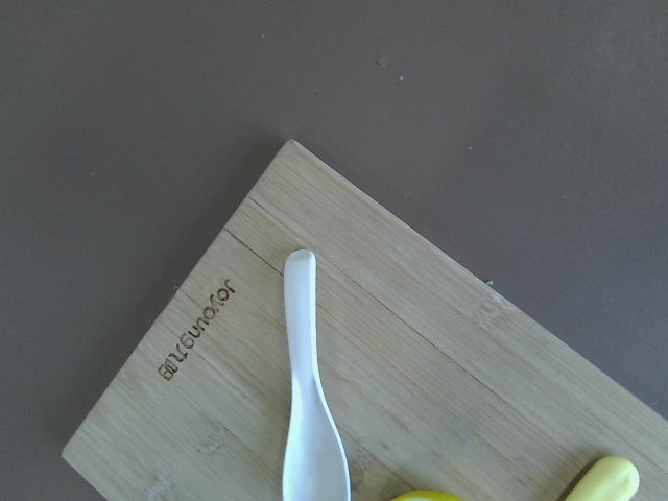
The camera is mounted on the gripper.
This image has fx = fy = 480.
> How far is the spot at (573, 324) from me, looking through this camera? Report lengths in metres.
0.256 m, roughly.
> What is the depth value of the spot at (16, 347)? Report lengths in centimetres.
That's 31.9 cm.
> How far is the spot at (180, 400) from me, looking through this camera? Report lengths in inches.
Estimated at 11.0 in.
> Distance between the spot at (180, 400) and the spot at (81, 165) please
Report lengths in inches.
Looks like 6.4 in.
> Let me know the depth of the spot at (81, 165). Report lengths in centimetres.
Maybe 31.1 cm.
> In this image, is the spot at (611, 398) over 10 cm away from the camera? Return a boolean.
True
